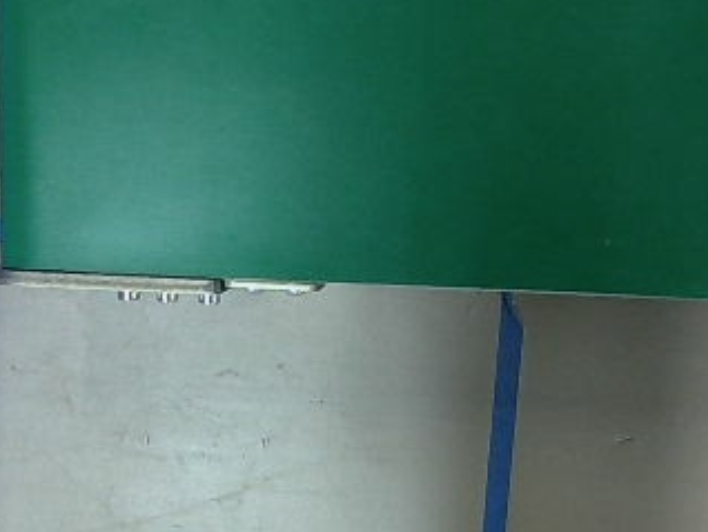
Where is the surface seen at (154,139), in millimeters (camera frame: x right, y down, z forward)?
(-67, -43, 360)

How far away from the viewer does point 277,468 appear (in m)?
0.44

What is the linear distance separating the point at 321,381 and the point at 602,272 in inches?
5.38

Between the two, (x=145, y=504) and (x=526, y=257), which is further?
(x=145, y=504)

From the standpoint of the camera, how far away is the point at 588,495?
1.415 ft

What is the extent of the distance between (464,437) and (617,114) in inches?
6.09

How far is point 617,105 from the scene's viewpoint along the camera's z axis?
1.151ft

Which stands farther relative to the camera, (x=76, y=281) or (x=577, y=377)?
(x=577, y=377)

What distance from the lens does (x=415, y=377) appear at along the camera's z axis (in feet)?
1.42

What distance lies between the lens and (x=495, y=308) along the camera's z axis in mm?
427

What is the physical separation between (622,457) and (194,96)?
0.23 metres

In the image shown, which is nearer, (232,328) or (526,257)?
(526,257)

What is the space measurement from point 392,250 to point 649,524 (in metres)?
0.18

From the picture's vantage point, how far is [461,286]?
355mm

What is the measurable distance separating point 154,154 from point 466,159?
0.348 feet

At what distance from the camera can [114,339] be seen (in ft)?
1.44

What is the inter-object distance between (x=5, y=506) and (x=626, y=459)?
0.27 m

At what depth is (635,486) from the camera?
0.43m

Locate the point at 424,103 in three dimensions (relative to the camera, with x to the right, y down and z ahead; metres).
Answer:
(0.024, -0.055, 0.355)

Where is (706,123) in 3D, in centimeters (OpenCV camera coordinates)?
(12.0, -4.9, 35.0)

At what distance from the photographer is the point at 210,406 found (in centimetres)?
43.8
